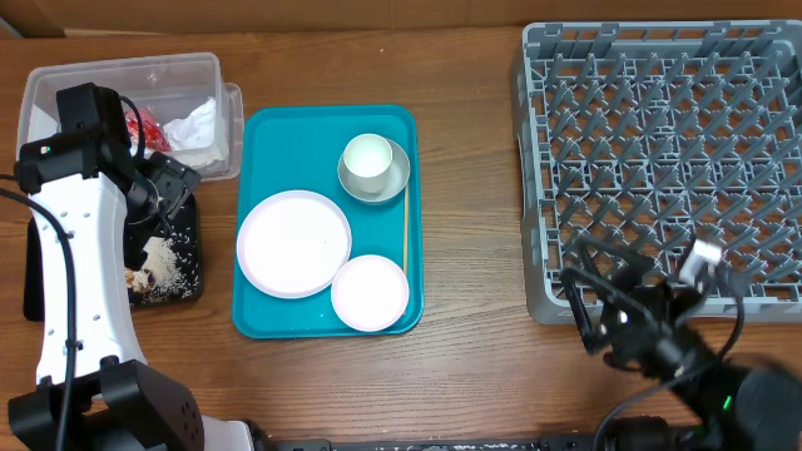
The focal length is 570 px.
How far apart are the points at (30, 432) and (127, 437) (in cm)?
6.7
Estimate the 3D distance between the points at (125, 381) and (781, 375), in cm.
48.6
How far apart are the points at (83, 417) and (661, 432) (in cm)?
62.0
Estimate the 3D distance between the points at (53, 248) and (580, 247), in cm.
48.5
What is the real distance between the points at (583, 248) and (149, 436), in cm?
43.4
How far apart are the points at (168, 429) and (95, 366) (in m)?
0.07
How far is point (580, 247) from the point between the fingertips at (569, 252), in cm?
4.8
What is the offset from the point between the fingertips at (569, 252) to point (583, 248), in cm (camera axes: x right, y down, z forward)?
2.6, -0.2, 4.1
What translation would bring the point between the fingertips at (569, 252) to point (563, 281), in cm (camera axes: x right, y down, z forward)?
-1.8, 2.4, -4.3
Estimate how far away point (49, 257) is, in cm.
44.9
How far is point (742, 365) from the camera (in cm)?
46.4
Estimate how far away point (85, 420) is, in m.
0.46
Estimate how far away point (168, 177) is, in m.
0.68
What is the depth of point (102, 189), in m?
0.48
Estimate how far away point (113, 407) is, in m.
0.40
